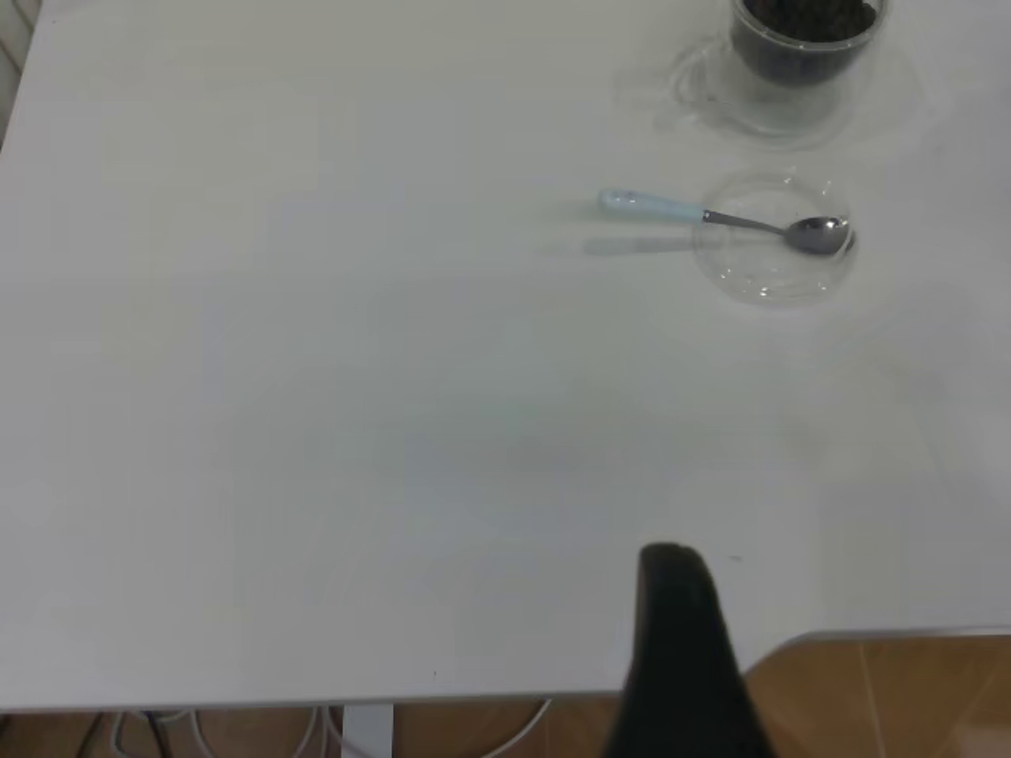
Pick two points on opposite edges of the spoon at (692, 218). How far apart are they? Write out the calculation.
Physical size: about 13.8 cm
Edges: (602, 207), (847, 239)
Size in the image = sqrt((847 - 602)^2 + (239 - 207)^2) = 247 px
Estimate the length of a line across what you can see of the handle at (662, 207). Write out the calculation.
Physical size: about 6.1 cm
Edges: (598, 199), (703, 213)
Size in the image = sqrt((703 - 598)^2 + (213 - 199)^2) = 106 px
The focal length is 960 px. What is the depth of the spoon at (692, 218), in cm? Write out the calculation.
Depth = focal length * physical size / size in the image = 960 * 13.8 / 247 = 53.6 cm
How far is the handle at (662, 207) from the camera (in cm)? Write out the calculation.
Depth = focal length * physical size / size in the image = 960 * 6.1 / 106 = 55.2 cm
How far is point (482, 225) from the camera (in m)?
0.559
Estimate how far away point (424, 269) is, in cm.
54.7
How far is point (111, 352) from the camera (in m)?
0.527
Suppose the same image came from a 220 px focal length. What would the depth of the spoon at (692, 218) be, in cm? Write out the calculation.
Depth = focal length * physical size / size in the image = 220 * 13.8 / 247 = 12.3 cm
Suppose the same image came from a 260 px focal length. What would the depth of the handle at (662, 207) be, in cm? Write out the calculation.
Depth = focal length * physical size / size in the image = 260 * 6.1 / 106 = 15.0 cm
